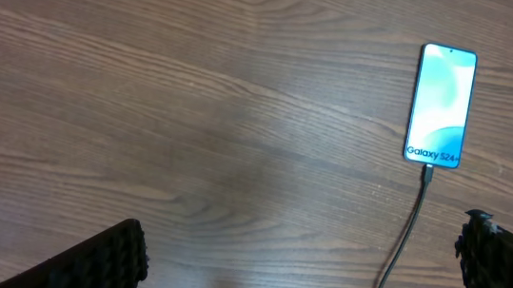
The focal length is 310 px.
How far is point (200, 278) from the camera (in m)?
0.385
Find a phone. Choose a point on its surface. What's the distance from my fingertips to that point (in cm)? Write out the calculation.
Where the fingertips would meet: at (290, 236), depth ≈ 9.5 cm
Phone: at (448, 63), depth ≈ 40.4 cm
Forward = object depth - fingertip depth = 40.4 - 9.5 = 30.9 cm
Right of the fingertips ≈ 20.4 cm
Down from the fingertips ≈ -11.8 cm
Straight-line distance = sqrt(forward^2 + right^2 + down^2) = sqrt(30.9^2 + 20.4^2 + (-11.8)^2) = 38.9 cm
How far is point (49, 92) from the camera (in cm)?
37.5
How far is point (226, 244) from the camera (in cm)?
38.8
